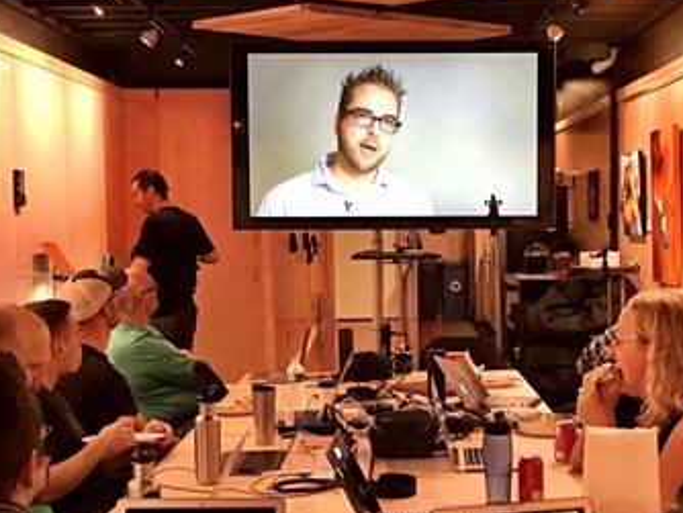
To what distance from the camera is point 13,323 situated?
336cm

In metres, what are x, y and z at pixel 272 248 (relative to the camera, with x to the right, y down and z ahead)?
(-0.56, -0.06, 10.36)

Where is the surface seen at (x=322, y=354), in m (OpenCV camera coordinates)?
(-0.14, 0.74, 9.35)

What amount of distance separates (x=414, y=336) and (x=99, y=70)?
4.85m

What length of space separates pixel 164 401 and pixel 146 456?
101 cm

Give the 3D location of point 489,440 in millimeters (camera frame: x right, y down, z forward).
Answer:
(375, 465, 3111)

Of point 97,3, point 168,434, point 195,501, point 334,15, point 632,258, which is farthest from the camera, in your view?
point 632,258

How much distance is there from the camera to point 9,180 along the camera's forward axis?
780cm

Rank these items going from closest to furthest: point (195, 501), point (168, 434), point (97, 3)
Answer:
1. point (195, 501)
2. point (168, 434)
3. point (97, 3)

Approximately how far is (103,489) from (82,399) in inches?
22.3

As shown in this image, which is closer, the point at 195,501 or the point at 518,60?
the point at 195,501

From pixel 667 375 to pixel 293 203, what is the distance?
148 inches

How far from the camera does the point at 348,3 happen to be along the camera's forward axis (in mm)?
6591

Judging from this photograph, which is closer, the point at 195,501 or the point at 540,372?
the point at 195,501

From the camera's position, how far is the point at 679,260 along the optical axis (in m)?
8.24

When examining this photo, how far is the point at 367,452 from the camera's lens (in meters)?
3.99

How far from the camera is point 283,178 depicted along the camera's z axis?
6745 mm

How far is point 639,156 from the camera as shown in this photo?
31.7 ft

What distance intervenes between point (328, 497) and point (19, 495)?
174 centimetres

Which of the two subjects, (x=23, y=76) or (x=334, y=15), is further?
(x=23, y=76)

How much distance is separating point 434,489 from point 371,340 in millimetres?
5005

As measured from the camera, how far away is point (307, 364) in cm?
683

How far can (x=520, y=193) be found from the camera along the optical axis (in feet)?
21.9
